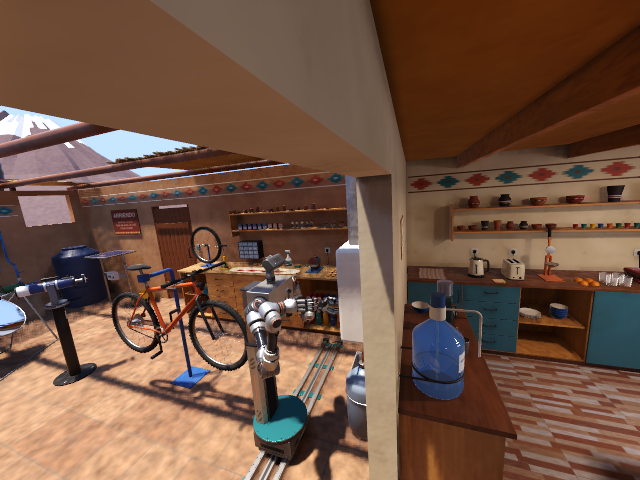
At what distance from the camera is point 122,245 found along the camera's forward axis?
5.668 m

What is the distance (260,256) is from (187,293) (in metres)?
1.479

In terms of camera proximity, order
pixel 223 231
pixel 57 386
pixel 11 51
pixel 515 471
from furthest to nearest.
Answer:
1. pixel 223 231
2. pixel 57 386
3. pixel 515 471
4. pixel 11 51

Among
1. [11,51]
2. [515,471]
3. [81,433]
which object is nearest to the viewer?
[11,51]

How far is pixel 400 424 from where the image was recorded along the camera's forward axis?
1284 millimetres

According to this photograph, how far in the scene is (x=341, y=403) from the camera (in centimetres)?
241.7

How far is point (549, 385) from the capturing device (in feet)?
8.044

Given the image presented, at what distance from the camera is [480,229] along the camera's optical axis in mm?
3162

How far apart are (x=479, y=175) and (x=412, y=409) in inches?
114.70

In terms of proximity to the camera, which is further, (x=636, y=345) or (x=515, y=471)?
(x=636, y=345)

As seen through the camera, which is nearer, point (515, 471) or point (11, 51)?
point (11, 51)

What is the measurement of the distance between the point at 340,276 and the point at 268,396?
50.38 inches

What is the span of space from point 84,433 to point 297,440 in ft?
6.615

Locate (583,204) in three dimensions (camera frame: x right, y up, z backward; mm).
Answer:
(2803, 378, -2664)

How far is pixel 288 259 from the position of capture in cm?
406.1

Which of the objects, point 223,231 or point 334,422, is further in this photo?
point 223,231

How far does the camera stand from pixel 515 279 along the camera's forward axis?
277.8cm

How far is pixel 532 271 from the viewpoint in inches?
119.32

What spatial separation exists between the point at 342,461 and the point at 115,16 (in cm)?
252.8

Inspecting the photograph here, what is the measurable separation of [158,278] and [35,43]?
21.131ft

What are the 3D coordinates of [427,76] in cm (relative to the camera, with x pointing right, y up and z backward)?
(35.7, 54.2, -83.1)

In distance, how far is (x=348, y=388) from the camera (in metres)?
2.025

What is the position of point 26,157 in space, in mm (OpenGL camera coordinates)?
(-33167, 9323, -28308)
